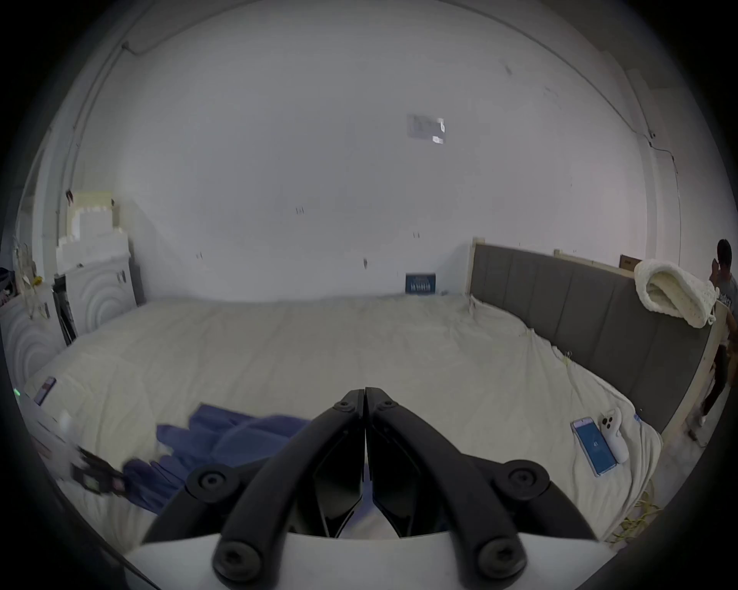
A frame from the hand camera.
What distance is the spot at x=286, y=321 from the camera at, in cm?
approx. 79 cm
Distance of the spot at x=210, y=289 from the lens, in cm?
approx. 108 cm
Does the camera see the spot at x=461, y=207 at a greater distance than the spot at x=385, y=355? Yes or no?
yes
